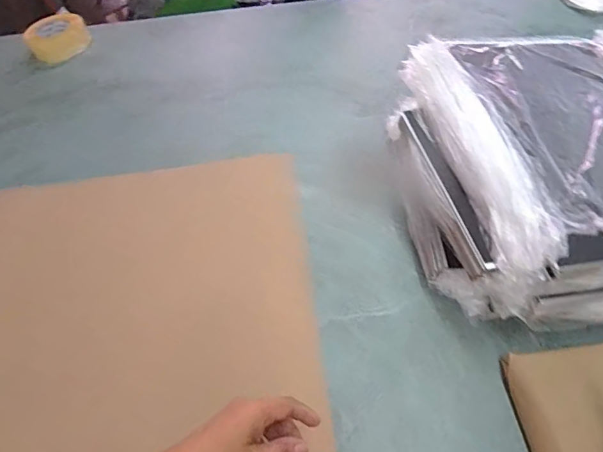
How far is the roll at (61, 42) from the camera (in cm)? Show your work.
Endpoints: (30, 52), (86, 24)
Actual size ≈ 15.7 cm
Size in the image = √((86 − 30)² + (52 − 24)²) = 63 px
Focal length ≈ 430 px
Depth = focal length × actual size ÷ size in the image = 430 × 15.7 ÷ 63 = 107.2 cm
